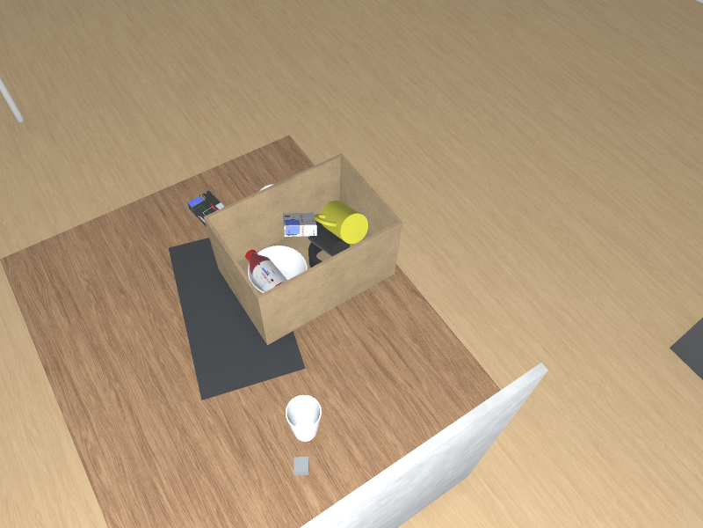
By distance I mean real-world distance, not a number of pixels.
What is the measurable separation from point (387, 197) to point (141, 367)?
54.96 inches

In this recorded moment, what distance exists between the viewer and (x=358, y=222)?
53.97 inches

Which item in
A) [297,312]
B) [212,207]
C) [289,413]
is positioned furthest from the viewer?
[212,207]

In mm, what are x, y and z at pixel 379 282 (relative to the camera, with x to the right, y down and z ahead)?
(72, 47, 1532)

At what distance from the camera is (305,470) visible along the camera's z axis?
123.6 centimetres

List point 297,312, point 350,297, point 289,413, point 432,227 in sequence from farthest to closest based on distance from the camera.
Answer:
1. point 432,227
2. point 350,297
3. point 297,312
4. point 289,413

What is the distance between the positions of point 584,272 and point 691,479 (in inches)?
31.67

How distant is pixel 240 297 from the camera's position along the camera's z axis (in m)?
1.440

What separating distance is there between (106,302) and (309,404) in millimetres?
602

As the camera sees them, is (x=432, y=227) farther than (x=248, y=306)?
Yes

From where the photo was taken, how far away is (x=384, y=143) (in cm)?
268.6

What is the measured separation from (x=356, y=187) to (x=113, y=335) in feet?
2.277

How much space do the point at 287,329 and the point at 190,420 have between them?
0.301 meters

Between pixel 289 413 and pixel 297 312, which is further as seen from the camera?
pixel 297 312

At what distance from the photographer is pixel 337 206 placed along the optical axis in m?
1.404

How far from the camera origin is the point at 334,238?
144.5 centimetres

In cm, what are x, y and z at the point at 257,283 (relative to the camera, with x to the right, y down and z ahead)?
(-23.9, 5.0, 149.0)

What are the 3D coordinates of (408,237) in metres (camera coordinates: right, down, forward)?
(0.230, -0.109, 2.394)

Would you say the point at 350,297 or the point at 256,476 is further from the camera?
the point at 350,297

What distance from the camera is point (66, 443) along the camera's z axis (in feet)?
6.215

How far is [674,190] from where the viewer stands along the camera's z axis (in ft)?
8.462

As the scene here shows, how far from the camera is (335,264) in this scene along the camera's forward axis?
1326mm

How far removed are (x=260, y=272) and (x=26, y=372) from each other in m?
1.142
